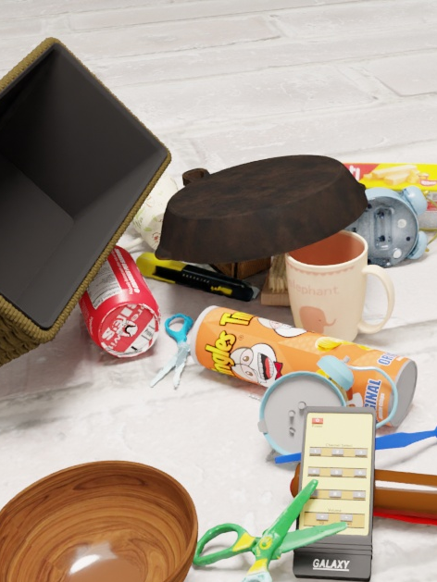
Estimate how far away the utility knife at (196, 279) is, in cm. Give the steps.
Edge pixels: (135, 261), (257, 294)
Real size parallel to the image plane ≈ 14.5 cm
Size in pixels = sqrt((257 - 135)^2 + (294 - 261)^2) = 126 px
Focal length ≈ 850 px
Depth = focal length * real size / size in pixels = 850 * 14.5 / 126 = 97.8 cm
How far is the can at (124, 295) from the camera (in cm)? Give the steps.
Edge pixels: (103, 263), (148, 350)
Real size parallel to the image plane ≈ 10.4 cm
Size in pixels = sqrt((148 - 103)^2 + (350 - 263)^2) = 98 px
Depth = focal length * real size / size in pixels = 850 * 10.4 / 98 = 90.2 cm
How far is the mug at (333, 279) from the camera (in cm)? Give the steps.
Edge pixels: (286, 287), (394, 287)
Real size parallel to the image plane ≈ 10.8 cm
Size in pixels = 394 - 286 = 108 px
Depth = focal length * real size / size in pixels = 850 * 10.8 / 108 = 85.0 cm
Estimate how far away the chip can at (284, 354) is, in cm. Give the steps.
Edge pixels: (192, 326), (412, 399)
Real size parallel to the image plane ≈ 21.8 cm
Size in pixels = sqrt((412 - 192)^2 + (399 - 326)^2) = 232 px
Depth = focal length * real size / size in pixels = 850 * 21.8 / 232 = 79.9 cm
